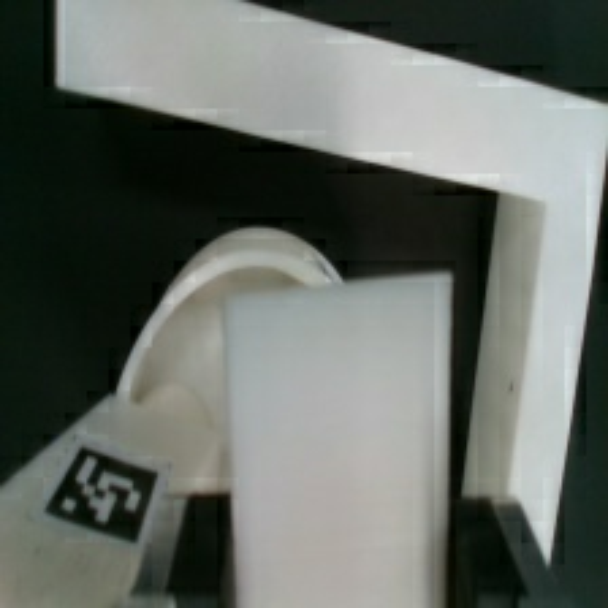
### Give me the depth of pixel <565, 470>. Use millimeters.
Roughly 190 mm

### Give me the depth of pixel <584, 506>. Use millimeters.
Roughly 194 mm

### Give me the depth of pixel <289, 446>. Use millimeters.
Roughly 80 mm

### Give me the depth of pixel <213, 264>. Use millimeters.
Roughly 138 mm

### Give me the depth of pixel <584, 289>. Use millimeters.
Roughly 147 mm

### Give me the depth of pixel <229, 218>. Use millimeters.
Roughly 161 mm

